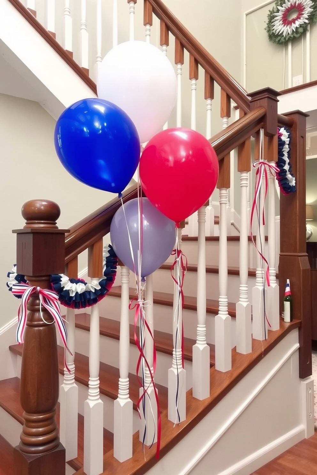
Q: I'd like to know which is nearer the camera: the striped ribbon bow at (259, 178) or the curled ribbon at (141, 355).
A: curled ribbon
Q: Edge to edge, how wide is the blue balloon at (98, 144) (feet)? Leave out the unit.
A: 1
Q: Compared to 1 ft, is the white balloon at (139, 85) wider? (Y/N)
A: N.
Q: Say how far the blue balloon at (98, 144) is from the curled ribbon at (141, 355). Report lengths in feet. Leave out the unit.
A: 2
